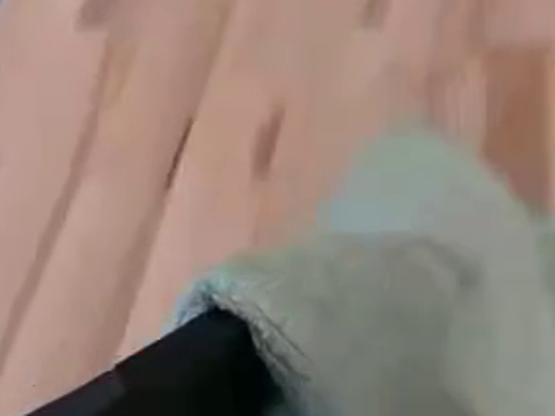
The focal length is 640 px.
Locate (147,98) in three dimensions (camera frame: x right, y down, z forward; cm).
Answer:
(-6.5, -5.7, 34.1)

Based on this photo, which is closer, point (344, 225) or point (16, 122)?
point (344, 225)

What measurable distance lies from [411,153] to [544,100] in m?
0.078

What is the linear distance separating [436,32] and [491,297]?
0.546ft

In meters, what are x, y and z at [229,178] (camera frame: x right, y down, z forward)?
(-0.021, -0.014, 0.307)

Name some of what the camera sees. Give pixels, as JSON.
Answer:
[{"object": "microfiber cloth", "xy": [417, 325]}]

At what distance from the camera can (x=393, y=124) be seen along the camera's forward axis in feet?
1.019

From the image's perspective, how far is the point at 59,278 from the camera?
0.292 m

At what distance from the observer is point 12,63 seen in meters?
0.366

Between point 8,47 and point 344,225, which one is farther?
point 8,47

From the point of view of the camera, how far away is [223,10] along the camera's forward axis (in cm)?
36.8

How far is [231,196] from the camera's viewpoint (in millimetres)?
302

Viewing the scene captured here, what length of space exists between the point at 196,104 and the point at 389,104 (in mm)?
99

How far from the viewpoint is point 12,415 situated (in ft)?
0.865

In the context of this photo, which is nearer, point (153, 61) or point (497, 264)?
point (497, 264)

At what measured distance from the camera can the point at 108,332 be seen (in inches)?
10.84

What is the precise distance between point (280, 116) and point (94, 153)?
0.092 m

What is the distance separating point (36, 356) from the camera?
27.5 centimetres
